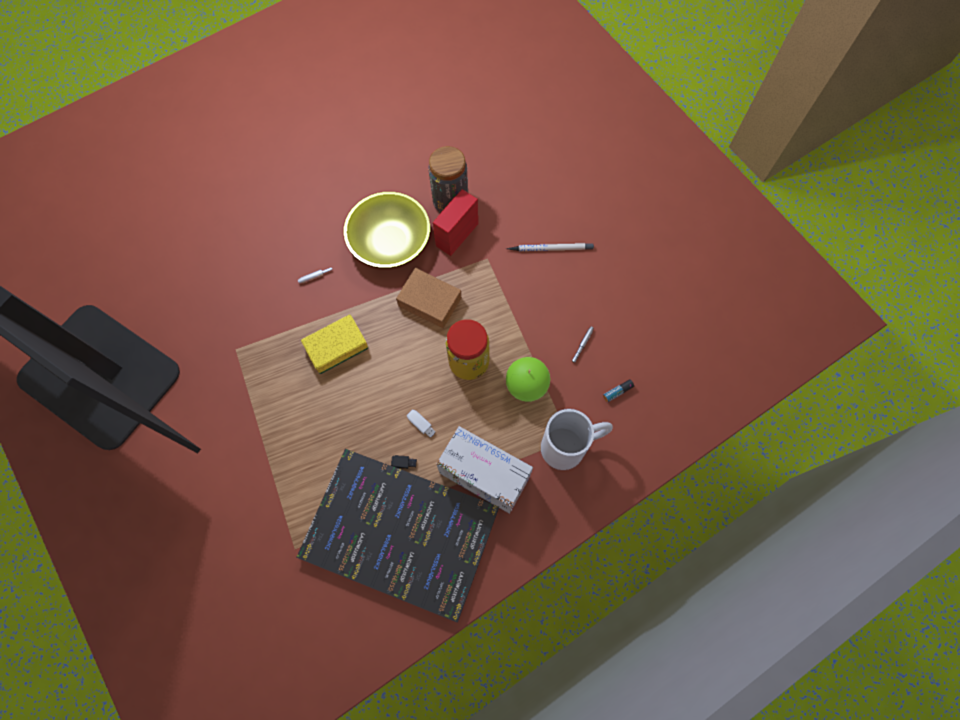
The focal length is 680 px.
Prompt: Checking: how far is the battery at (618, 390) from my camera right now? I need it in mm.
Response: 1062

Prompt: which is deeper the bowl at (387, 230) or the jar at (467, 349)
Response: bowl

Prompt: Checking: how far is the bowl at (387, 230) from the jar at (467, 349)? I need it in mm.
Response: 312

